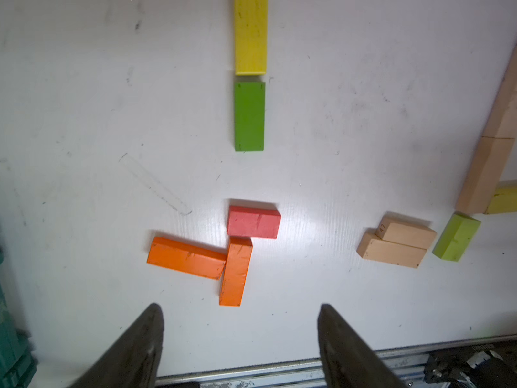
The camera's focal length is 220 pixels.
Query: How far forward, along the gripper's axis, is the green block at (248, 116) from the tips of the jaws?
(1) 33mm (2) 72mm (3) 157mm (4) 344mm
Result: 3
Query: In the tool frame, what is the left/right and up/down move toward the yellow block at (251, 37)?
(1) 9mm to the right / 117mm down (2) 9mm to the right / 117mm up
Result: 2
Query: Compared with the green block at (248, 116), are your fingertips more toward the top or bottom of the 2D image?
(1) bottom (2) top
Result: 1
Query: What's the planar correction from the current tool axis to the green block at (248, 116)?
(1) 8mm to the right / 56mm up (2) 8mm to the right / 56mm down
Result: 1
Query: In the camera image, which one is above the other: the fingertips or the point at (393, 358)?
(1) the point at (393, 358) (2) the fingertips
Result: 2
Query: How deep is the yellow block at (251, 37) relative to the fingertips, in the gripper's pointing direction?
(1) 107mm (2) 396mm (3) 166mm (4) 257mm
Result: 3
